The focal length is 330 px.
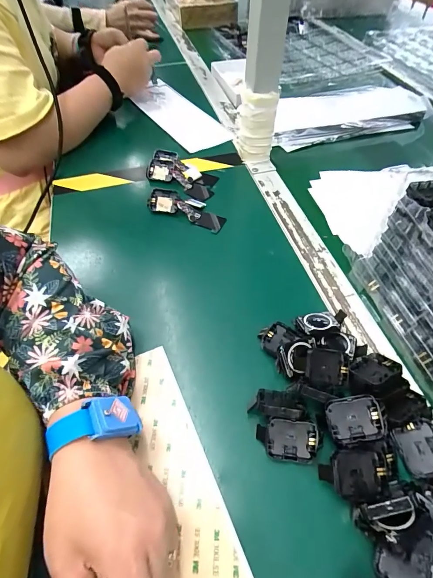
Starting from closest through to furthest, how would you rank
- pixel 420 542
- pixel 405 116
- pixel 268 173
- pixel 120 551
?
pixel 120 551
pixel 420 542
pixel 268 173
pixel 405 116

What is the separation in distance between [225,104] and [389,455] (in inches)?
25.79

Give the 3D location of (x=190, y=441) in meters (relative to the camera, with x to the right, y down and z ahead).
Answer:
(-0.022, 0.130, 0.281)

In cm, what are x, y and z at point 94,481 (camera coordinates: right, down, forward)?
(-7.7, 12.1, 20.6)

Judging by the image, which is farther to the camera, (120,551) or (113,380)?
(113,380)

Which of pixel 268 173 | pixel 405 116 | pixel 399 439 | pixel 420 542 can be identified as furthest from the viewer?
pixel 405 116

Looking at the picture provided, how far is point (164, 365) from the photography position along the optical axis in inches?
12.73

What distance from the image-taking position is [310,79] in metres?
0.73

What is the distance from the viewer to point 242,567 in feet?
0.76

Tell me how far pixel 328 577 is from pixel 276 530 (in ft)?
0.14

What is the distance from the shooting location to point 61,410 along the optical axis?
0.24 metres

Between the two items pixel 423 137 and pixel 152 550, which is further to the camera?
pixel 423 137

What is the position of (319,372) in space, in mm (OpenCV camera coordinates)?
(96, 77, 304)

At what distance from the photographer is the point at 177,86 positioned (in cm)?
74.7

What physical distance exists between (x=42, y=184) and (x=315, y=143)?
1.769 feet

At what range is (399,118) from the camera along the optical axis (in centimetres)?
62.1

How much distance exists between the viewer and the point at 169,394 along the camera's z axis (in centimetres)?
30.5

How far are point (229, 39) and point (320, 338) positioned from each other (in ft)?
3.12

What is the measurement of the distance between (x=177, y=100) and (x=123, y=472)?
0.71 m

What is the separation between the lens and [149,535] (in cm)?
18.9

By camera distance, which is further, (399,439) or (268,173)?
(268,173)

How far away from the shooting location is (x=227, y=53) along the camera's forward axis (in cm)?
90.1

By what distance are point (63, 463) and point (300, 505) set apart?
0.579ft
